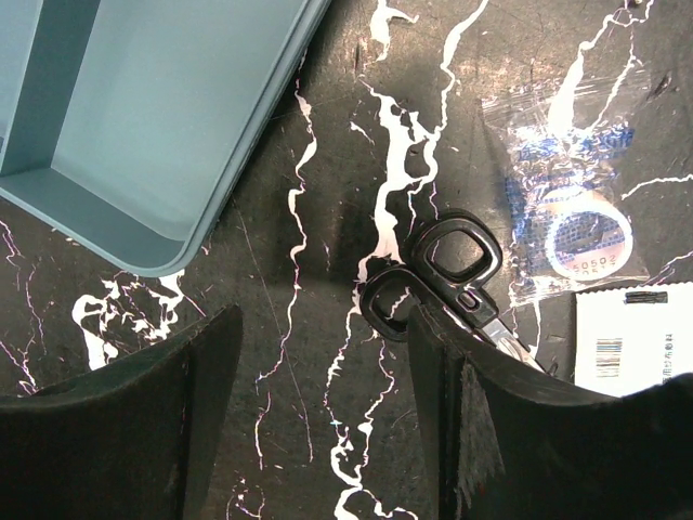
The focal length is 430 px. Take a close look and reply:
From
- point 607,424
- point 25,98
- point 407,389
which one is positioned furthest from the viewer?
point 407,389

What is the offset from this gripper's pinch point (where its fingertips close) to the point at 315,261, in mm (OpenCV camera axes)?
(-5, -18, 32)

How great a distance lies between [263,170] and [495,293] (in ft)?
0.350

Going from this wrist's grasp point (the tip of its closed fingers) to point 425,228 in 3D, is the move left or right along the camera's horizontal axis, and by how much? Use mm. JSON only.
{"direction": "right", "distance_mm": 39}

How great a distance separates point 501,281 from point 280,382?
0.114m

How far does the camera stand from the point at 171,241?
0.598ft

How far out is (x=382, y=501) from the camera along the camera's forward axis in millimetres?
230

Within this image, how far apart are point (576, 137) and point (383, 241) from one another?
7.9 centimetres

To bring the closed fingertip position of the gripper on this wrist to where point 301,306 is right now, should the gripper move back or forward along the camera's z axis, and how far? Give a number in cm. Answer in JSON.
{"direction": "forward", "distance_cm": 4.1}

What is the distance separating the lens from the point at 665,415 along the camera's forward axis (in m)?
0.038

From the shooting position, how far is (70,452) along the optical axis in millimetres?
53

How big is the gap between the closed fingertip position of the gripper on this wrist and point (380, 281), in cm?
3.8

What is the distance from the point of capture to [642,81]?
0.141 meters

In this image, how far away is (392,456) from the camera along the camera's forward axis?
0.712 feet

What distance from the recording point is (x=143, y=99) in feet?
0.534

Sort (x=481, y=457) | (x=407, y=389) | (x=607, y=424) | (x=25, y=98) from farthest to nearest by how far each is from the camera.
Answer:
(x=407, y=389)
(x=25, y=98)
(x=481, y=457)
(x=607, y=424)

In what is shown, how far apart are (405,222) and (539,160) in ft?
0.177

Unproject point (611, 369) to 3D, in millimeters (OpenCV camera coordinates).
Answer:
(112, 45, 179)

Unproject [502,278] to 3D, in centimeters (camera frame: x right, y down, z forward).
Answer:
(6.3, 0.6, 17.3)

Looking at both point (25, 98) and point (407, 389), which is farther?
point (407, 389)

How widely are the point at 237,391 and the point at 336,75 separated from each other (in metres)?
0.154

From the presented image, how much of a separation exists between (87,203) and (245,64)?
8.7 centimetres

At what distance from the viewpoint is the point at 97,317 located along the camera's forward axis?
208mm

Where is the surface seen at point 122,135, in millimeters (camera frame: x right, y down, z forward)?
(-90, -51, 169)

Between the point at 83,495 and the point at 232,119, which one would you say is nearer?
the point at 83,495

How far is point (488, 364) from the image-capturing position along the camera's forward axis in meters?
0.089

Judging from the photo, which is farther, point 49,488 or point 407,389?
point 407,389
